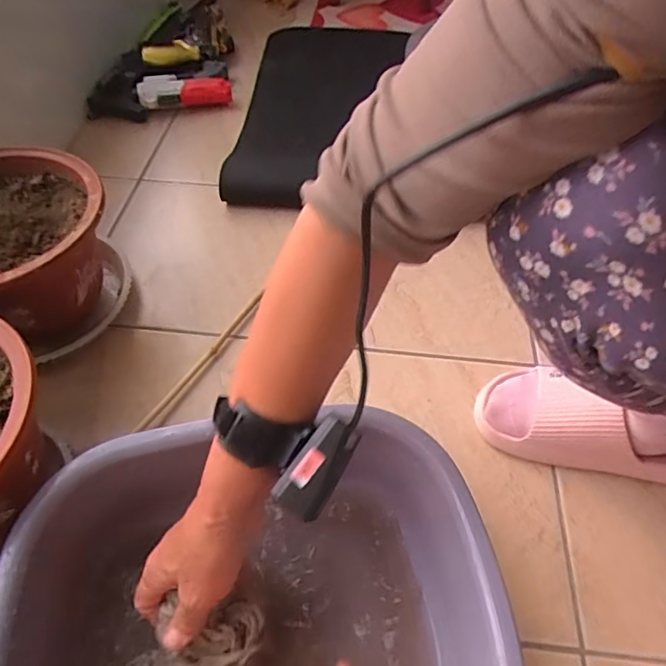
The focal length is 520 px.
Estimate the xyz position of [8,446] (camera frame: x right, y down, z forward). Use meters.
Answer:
(-0.244, 0.086, 0.390)

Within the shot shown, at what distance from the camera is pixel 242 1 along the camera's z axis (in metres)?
1.163

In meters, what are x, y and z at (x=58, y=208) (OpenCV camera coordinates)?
(-0.323, -0.147, 0.611)

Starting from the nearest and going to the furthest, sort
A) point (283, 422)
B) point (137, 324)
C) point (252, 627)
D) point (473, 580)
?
point (283, 422), point (252, 627), point (473, 580), point (137, 324)

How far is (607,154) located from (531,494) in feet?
1.374

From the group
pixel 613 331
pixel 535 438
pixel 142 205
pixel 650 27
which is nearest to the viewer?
pixel 650 27

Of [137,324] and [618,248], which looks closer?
[618,248]

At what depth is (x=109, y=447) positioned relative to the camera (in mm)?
434

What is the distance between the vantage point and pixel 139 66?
93.8cm

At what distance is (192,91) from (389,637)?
892 mm

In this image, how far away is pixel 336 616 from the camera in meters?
0.458

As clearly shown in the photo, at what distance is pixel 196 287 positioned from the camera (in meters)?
0.709

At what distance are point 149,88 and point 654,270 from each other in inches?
36.79

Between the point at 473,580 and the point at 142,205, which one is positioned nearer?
the point at 473,580

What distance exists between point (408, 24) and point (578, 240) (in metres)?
1.129

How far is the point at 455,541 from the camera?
48.8 centimetres

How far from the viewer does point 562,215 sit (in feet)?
0.734

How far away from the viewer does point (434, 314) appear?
679 millimetres

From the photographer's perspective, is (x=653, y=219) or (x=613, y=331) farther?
(x=613, y=331)

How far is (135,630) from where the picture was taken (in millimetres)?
443

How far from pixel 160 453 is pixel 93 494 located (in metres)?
0.060

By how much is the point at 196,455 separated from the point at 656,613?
438 mm

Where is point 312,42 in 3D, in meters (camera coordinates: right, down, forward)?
(-0.044, -0.625, 1.117)
